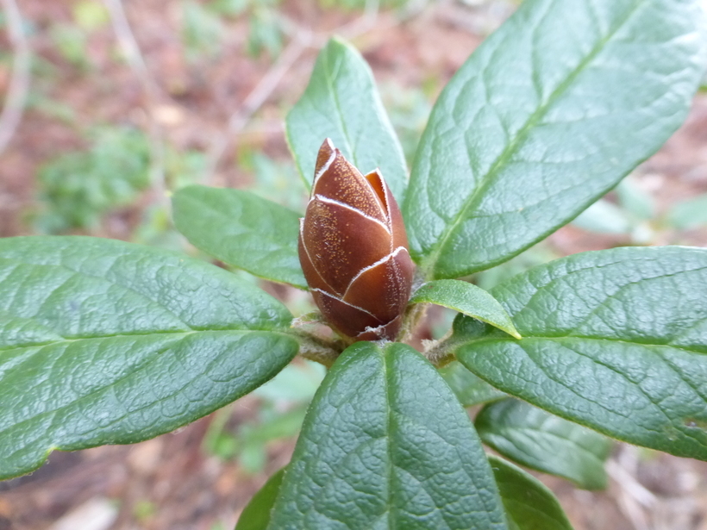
[request] Camera-to-green leaf @ (345, 119) range (cm)? Return JSON.
[reply] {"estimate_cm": 8.4}
[request] What's the distance from my viewpoint to the surface at (533, 440) (cm)? Return JSON.
[reply] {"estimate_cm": 8.6}
[request] Tell me how far it is between the green leaf @ (345, 119) and the surface at (533, 440). I need it in cm. Return JSON.
[reply] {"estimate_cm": 5.2}
[request] Could you estimate how far the surface at (55, 354) is from the camera (cm)? Return JSON.
[reply] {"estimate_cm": 6.6}
[request] How far away from the viewer does the surface at (236, 381) sit (cm)? Return JSON.
[reply] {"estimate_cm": 6.7}
[request] Depth reading at the surface at (578, 314) (cm)? Return JSON.
[reply] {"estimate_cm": 6.3}
